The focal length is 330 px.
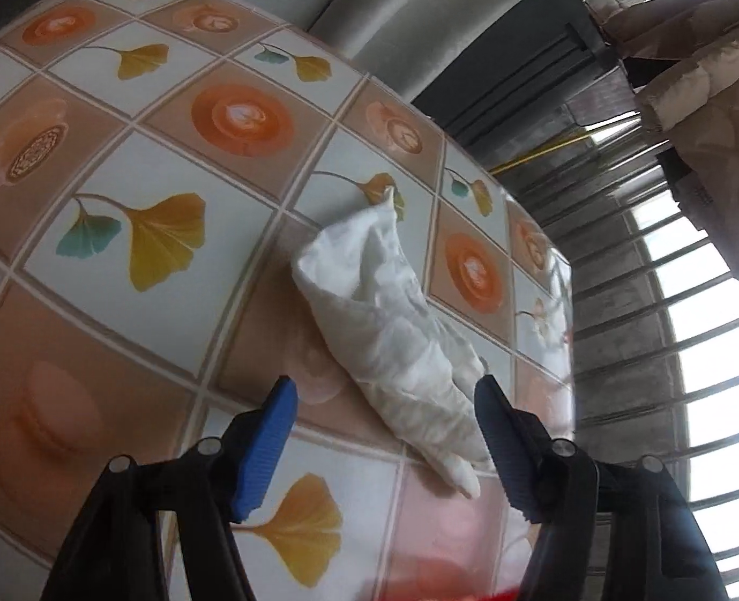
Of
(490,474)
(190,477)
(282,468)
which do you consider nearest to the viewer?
(190,477)

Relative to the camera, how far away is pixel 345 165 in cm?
20.0

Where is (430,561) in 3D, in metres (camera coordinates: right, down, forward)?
(0.031, 0.139, 0.134)

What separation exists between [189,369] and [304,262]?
0.209 ft

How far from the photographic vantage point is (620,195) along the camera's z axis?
38.10 inches

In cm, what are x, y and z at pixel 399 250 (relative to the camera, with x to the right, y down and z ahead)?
(1.7, -2.9, 18.8)

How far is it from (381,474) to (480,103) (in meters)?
0.77

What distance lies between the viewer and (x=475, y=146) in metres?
0.74

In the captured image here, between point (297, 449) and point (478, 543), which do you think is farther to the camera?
point (478, 543)

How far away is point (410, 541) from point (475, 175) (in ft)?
1.06

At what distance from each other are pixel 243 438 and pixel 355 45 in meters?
0.65

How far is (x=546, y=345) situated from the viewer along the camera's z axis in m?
0.28

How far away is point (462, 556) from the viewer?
145 millimetres

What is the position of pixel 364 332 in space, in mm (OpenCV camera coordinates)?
(-2, 12, 127)

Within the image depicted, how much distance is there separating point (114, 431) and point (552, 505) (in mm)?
136

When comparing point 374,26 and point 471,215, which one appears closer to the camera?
point 471,215

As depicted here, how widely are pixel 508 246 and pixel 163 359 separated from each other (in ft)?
0.97

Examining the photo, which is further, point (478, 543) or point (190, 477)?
point (478, 543)

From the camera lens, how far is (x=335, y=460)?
0.428ft

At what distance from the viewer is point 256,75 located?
0.18 metres

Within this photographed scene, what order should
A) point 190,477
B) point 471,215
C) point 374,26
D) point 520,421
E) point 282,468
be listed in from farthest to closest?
point 374,26, point 471,215, point 282,468, point 520,421, point 190,477

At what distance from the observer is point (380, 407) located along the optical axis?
0.458ft

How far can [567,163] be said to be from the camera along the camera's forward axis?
3.926ft
